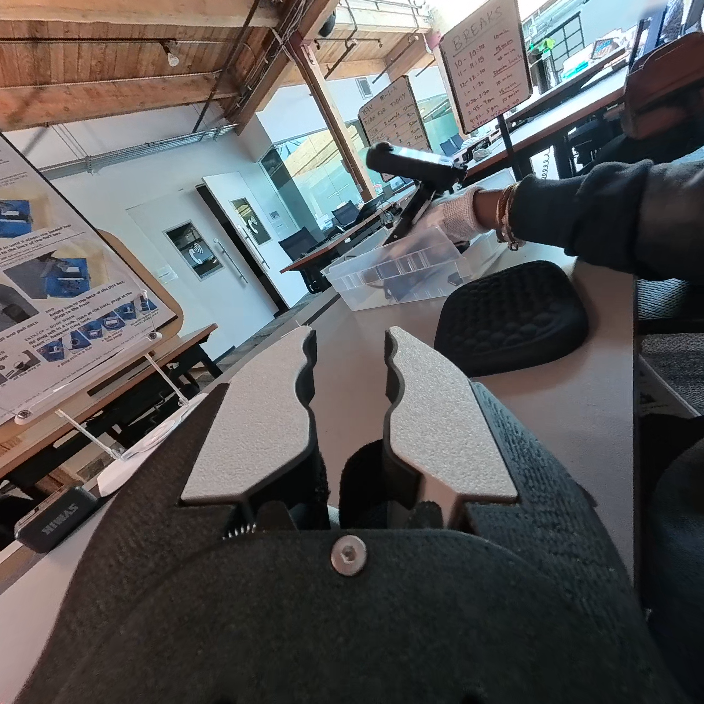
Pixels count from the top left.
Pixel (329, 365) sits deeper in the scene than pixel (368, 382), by 4.1 in.
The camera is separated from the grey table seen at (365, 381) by 13.5 in.
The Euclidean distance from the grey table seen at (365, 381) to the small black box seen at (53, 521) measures 18.1 in.
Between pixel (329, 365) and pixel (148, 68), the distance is 208.3 in.
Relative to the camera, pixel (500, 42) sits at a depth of 40.8 in.
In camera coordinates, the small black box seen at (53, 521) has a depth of 15.5 in.
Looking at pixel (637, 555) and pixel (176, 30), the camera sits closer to pixel (637, 555).
